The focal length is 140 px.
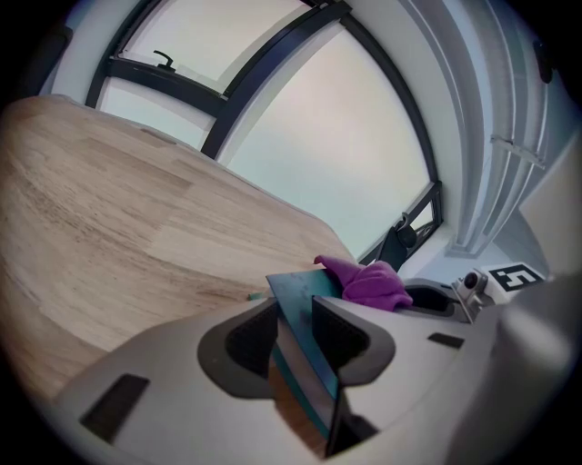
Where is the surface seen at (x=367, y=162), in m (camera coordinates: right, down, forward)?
(0.510, -0.464, 0.791)

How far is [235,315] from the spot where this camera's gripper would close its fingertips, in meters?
0.059

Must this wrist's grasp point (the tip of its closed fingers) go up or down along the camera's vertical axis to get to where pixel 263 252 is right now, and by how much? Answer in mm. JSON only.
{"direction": "up", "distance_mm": 24}

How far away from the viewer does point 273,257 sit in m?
0.195

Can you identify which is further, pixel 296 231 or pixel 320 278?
pixel 296 231

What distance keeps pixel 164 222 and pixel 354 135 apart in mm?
940

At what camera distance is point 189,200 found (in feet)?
0.536

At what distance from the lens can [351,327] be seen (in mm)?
59

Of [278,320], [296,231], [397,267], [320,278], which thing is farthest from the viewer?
[397,267]

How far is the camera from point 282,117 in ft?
1.884

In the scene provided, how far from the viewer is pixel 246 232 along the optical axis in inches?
7.78

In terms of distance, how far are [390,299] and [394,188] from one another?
4.029 feet

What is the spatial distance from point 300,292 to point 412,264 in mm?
2041

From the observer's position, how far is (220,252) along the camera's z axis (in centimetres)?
14.1

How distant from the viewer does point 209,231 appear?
0.151 m

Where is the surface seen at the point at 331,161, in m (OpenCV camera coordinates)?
(0.241, -0.425, 0.757)

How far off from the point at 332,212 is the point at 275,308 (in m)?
0.965

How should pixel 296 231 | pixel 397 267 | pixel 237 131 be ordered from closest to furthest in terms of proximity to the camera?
pixel 296 231, pixel 237 131, pixel 397 267

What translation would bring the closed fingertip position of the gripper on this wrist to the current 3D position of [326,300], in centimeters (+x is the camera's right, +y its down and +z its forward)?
(1.8, -0.2, -1.6)

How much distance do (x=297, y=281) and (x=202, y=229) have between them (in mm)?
123

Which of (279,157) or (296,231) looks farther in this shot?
(279,157)

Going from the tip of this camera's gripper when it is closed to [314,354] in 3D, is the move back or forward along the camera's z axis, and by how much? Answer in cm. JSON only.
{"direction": "back", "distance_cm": 2.9}

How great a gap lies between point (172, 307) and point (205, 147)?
0.676 metres

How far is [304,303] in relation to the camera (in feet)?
0.359

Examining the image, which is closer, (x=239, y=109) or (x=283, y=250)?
(x=283, y=250)

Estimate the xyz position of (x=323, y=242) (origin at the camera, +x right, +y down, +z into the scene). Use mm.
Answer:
(88, 33, 375)

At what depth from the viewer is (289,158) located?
712mm
